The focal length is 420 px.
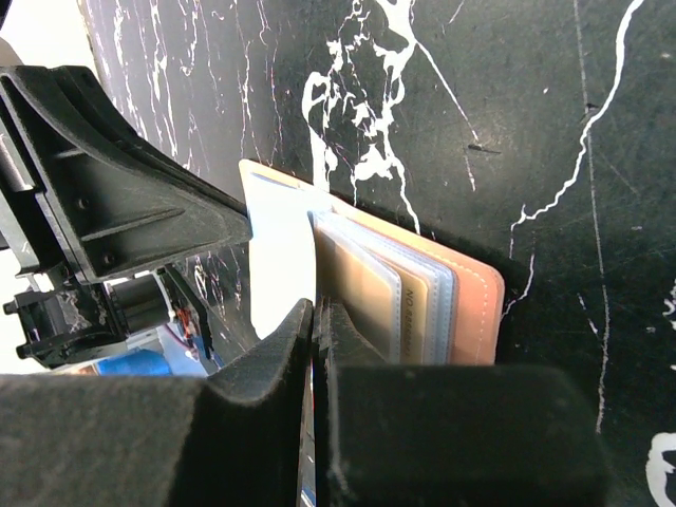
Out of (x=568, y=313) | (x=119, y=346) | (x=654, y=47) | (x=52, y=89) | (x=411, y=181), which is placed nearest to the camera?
(x=654, y=47)

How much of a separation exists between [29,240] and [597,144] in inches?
8.59

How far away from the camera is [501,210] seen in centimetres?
10.4

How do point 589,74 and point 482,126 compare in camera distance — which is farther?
point 482,126

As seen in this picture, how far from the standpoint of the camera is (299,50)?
6.00 inches

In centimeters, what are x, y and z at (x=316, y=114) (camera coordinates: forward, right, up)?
(15.6, -0.8, 5.4)

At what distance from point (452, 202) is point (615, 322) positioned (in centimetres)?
4.9

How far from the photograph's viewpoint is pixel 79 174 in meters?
0.193

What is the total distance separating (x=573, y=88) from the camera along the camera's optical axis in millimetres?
82

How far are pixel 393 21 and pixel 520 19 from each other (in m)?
0.038

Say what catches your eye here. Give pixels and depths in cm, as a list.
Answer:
- open holder (277, 255): 19.9 cm

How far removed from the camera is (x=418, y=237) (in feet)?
0.410

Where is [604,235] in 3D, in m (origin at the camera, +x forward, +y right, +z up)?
(0.085, 0.055, 0.005)

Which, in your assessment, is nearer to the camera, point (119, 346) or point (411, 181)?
point (411, 181)

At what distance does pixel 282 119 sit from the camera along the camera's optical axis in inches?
6.97

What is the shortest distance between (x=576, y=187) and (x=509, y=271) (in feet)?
0.091

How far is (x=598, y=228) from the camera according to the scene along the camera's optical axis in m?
0.086

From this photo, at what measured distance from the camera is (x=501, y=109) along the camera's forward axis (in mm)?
96
